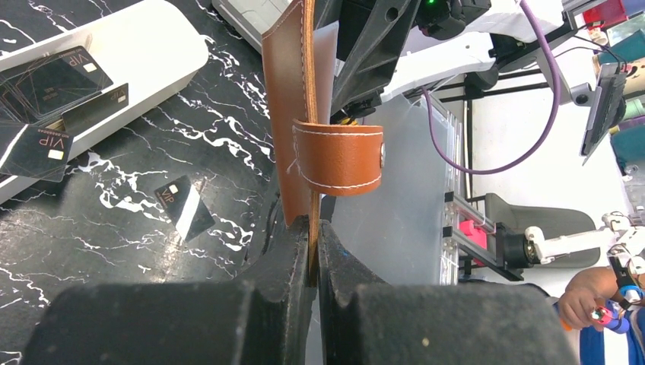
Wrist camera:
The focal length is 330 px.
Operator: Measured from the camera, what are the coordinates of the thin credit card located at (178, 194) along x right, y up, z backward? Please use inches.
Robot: -7.8, -0.5, -18.5
